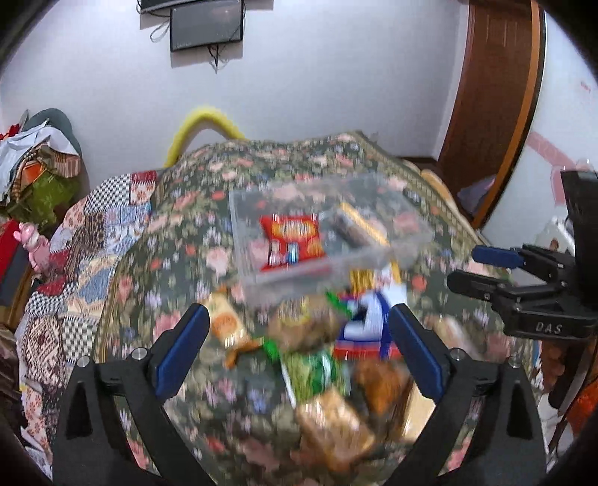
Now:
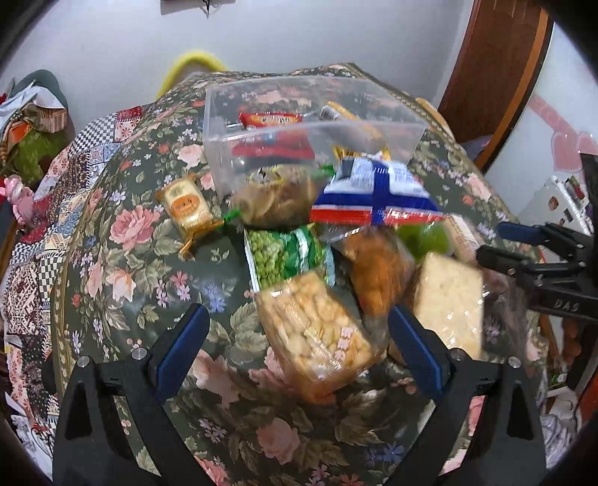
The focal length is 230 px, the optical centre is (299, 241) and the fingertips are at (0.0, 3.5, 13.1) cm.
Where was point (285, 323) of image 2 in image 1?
[317, 427]
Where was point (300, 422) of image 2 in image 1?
[325, 481]
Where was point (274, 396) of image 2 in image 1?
[306, 466]
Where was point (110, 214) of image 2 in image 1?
[149, 316]
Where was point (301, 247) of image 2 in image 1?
[325, 369]
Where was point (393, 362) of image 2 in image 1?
[390, 440]
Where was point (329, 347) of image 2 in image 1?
[346, 439]
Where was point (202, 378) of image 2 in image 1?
[250, 455]
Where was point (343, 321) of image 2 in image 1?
[355, 422]
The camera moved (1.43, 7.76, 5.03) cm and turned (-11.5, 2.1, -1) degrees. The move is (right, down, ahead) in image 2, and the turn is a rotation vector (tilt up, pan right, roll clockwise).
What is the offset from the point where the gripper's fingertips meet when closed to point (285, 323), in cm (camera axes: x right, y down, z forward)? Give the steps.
Same point in image 1: (317, 427)
Lens distortion: too large to triangulate
Estimated depth ≈ 12.4 cm
Right of the camera ≈ -0.8 cm
Down from the camera ≈ 4.6 cm
Offset = (right, down, depth) − fingertips = (-0.8, 4.6, 12.4) − (0.0, 3.5, 13.1) = (-0.8, 1.1, -0.7) cm
Between the fingers? yes
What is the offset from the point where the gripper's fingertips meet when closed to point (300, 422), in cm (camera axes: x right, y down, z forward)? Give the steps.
Same point in image 1: (325, 481)
Lens distortion: too large to triangulate
Estimated depth ≈ 11.7 cm
Right of the camera ≈ 0.1 cm
Down from the camera ≈ 12.0 cm
Offset = (right, down, depth) − fingertips = (0.1, 12.0, 11.7) − (0.0, 3.5, 13.1) = (0.1, 8.5, -1.4) cm
Between the fingers? no
